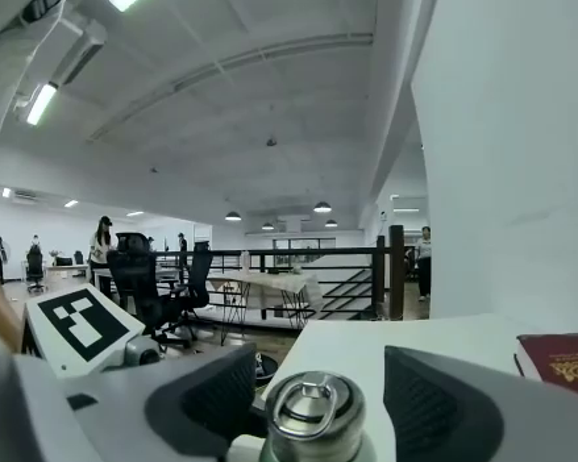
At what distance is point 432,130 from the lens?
34.36 inches

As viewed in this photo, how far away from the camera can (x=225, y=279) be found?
2.052 m

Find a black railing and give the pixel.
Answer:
(394,269)

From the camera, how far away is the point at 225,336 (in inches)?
86.59

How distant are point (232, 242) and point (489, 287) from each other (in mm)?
5996

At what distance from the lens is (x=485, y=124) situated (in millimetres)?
440

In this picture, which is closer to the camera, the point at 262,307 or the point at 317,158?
the point at 262,307

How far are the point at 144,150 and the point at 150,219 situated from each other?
6.379 feet

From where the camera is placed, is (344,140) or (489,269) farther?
(344,140)

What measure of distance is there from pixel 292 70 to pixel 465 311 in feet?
11.476

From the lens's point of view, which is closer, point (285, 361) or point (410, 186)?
point (285, 361)

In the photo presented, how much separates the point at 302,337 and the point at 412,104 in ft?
6.044

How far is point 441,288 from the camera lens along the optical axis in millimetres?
803

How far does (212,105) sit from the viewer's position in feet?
11.048

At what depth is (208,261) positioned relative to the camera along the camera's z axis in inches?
100.54

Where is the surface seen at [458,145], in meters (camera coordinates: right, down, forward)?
(0.697, -0.384, 0.630)

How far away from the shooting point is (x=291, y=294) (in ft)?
6.377

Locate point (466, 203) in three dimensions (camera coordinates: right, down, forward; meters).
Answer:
(0.699, -0.127, 0.607)
